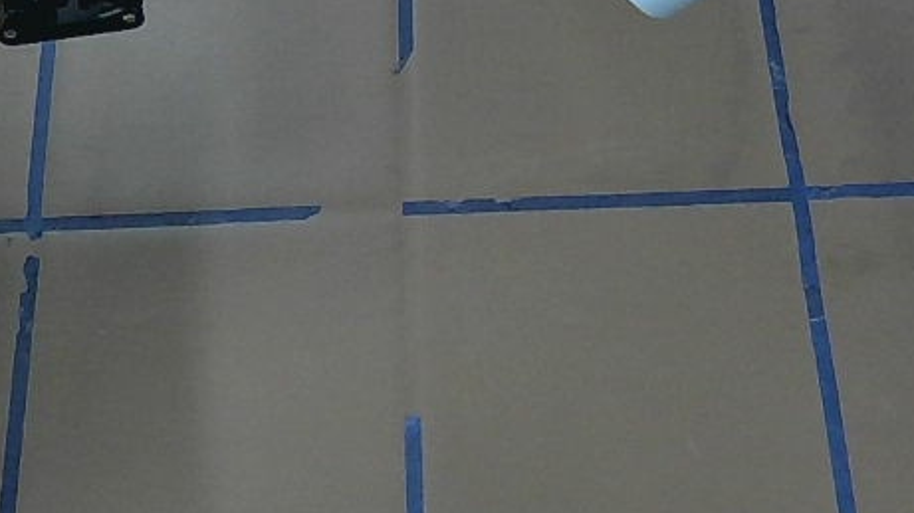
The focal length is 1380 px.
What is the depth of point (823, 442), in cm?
80.7
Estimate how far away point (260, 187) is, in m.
0.898
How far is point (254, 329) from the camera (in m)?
0.857
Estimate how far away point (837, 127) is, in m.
0.896
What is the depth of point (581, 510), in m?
0.798
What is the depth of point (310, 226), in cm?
88.1
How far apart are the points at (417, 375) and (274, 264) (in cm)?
11.6
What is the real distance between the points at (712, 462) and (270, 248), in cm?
29.8
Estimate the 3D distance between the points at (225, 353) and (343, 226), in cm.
11.0
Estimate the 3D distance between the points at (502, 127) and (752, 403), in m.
0.236
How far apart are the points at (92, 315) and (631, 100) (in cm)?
37.3
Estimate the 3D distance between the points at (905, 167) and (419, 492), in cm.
37.0
